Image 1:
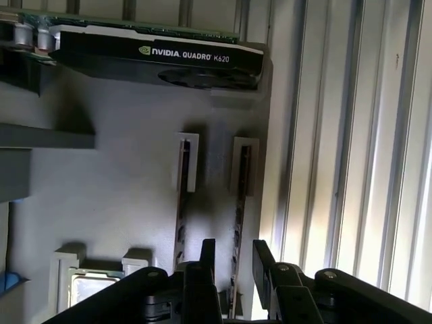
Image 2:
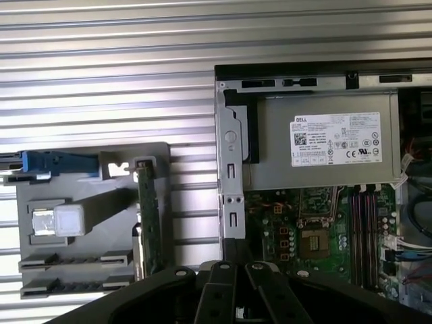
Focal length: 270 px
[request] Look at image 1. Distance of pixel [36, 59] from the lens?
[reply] 163 millimeters
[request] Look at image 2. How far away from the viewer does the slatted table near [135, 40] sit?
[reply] 372 millimeters
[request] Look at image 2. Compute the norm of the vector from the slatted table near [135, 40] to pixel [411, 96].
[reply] 338 millimeters
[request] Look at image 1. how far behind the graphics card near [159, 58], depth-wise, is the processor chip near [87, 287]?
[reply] 67 millimeters
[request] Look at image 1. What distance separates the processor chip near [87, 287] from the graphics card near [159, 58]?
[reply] 153 millimeters
